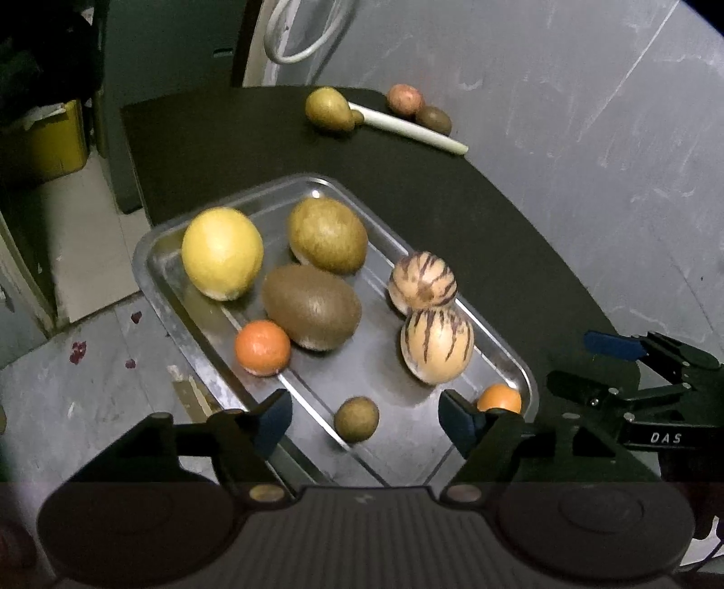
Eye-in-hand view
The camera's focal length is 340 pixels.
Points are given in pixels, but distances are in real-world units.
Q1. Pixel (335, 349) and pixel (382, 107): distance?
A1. 0.482 metres

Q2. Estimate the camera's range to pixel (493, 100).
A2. 0.429 metres

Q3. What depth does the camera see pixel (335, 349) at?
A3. 0.238 metres

